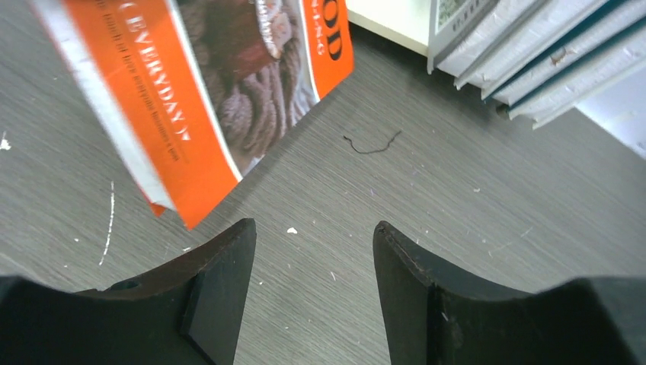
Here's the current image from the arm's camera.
Give me the range from the camera to the orange book. Use m. Digits only.

0.210

Which way, and how far, should the hand shift sideways to be centered on the orange book (m)? Digits only. Positive means right.

-0.071

